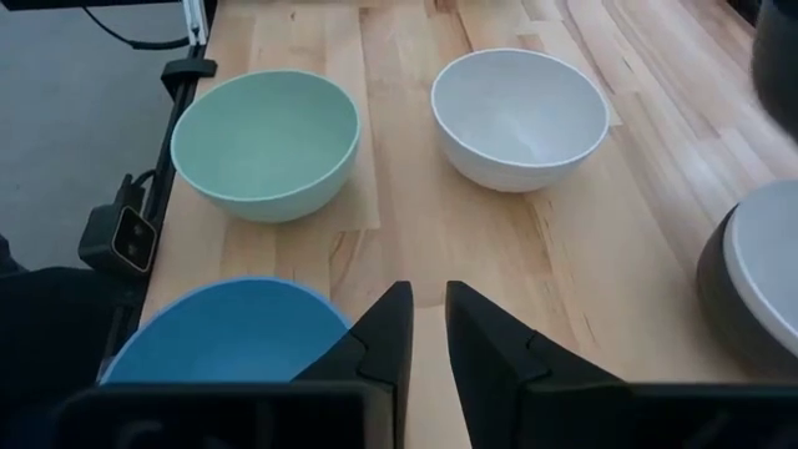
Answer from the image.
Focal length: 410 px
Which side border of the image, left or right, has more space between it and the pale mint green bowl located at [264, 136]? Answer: right
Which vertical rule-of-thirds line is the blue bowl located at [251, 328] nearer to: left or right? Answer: left
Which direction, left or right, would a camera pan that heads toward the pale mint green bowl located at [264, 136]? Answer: left
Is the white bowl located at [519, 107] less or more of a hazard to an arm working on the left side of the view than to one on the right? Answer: less
